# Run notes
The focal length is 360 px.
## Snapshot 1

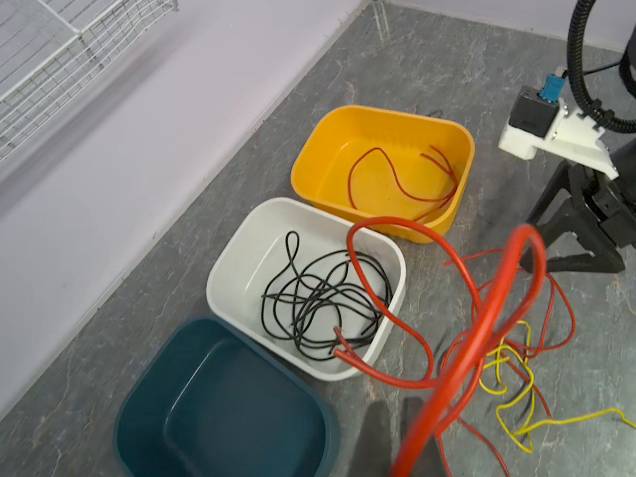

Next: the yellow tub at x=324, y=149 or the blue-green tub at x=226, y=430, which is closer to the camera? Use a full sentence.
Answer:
Between the yellow tub at x=324, y=149 and the blue-green tub at x=226, y=430, the one more in the foreground is the blue-green tub.
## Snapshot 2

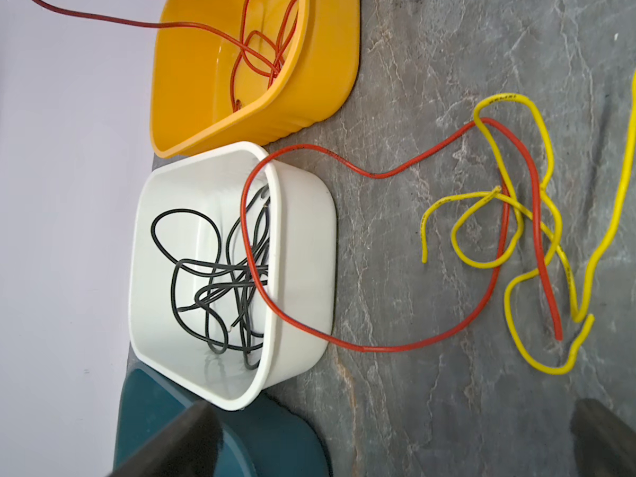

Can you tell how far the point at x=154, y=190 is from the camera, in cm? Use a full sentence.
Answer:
The distance between the lens and the point at x=154, y=190 is 39.3 centimetres.
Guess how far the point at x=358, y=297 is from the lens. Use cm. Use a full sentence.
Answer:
The scene depth at the point at x=358, y=297 is 25.4 centimetres.
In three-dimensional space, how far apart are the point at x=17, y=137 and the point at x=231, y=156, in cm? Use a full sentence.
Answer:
The point at x=231, y=156 lies at a distance from the point at x=17, y=137 of about 41.1 centimetres.
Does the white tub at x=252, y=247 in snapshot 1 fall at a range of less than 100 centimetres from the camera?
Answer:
yes
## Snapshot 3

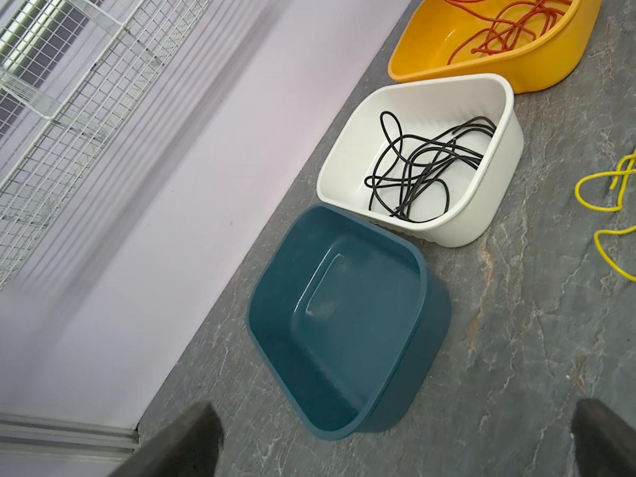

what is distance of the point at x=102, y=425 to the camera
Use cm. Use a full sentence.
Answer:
The camera sees the point at x=102, y=425 at a depth of 71.9 centimetres.
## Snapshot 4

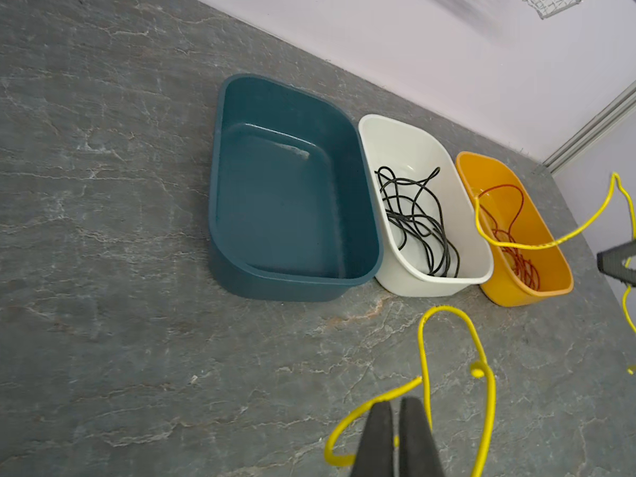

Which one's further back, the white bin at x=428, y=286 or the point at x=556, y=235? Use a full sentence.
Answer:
Between the white bin at x=428, y=286 and the point at x=556, y=235, the object deeper in the scene is the point at x=556, y=235.
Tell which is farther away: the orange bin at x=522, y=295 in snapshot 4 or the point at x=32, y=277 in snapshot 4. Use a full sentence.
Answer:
Of the orange bin at x=522, y=295 in snapshot 4 and the point at x=32, y=277 in snapshot 4, the one farther from the camera is the orange bin at x=522, y=295 in snapshot 4.
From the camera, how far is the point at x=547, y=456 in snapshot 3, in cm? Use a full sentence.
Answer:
The point at x=547, y=456 in snapshot 3 lies at roughly 21.8 centimetres from the camera.
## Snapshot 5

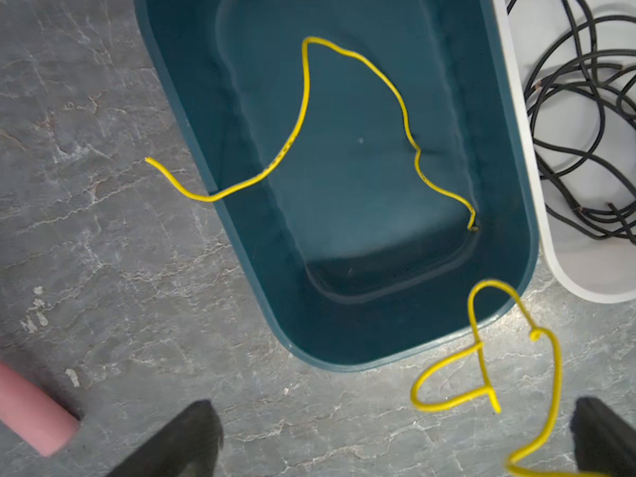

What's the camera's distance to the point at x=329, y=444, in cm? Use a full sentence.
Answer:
From the lens, the point at x=329, y=444 is about 31.9 centimetres away.
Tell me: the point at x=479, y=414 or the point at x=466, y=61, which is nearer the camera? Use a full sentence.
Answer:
Out of the point at x=479, y=414 and the point at x=466, y=61, closest to the camera is the point at x=466, y=61.
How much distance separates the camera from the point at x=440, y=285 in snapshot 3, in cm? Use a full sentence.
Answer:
The range from the camera to the point at x=440, y=285 in snapshot 3 is 30.0 centimetres.
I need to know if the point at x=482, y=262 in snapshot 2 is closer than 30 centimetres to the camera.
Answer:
yes
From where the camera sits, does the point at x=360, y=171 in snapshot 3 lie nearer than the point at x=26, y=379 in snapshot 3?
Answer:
yes
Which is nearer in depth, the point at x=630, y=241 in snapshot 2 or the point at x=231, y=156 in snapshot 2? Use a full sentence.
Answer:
Weighing the point at x=630, y=241 in snapshot 2 against the point at x=231, y=156 in snapshot 2 for camera distance, the nearer is the point at x=630, y=241 in snapshot 2.
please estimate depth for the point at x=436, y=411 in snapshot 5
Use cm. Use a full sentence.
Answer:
The point at x=436, y=411 in snapshot 5 has a depth from the camera of 30.1 centimetres.
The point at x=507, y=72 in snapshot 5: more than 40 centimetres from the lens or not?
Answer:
no
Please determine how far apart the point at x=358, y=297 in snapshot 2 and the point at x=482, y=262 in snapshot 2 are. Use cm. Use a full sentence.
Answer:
The estimated distance from the point at x=482, y=262 in snapshot 2 to the point at x=358, y=297 in snapshot 2 is 10.0 centimetres.
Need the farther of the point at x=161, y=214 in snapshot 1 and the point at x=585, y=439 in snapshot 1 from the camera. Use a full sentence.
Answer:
Comparing the point at x=161, y=214 in snapshot 1 with the point at x=585, y=439 in snapshot 1, the object at greater depth is the point at x=161, y=214 in snapshot 1.
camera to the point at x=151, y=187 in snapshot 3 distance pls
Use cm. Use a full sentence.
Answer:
Measured from the camera, the point at x=151, y=187 in snapshot 3 is 63.5 centimetres away.
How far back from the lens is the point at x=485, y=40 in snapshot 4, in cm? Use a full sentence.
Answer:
Measured from the camera, the point at x=485, y=40 in snapshot 4 is 63.6 centimetres away.
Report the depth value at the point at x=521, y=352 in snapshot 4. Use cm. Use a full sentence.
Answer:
The scene depth at the point at x=521, y=352 in snapshot 4 is 45.7 centimetres.
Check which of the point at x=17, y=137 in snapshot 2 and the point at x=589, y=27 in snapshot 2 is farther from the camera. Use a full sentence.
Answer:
Between the point at x=17, y=137 in snapshot 2 and the point at x=589, y=27 in snapshot 2, the greater distance from the camera belongs to the point at x=17, y=137 in snapshot 2.
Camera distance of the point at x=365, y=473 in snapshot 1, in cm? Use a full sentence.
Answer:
The range from the camera to the point at x=365, y=473 in snapshot 1 is 7.0 centimetres.
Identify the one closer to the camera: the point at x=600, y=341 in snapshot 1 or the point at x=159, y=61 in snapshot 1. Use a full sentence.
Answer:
Of the point at x=159, y=61 in snapshot 1 and the point at x=600, y=341 in snapshot 1, the one nearer the lens is the point at x=600, y=341 in snapshot 1.
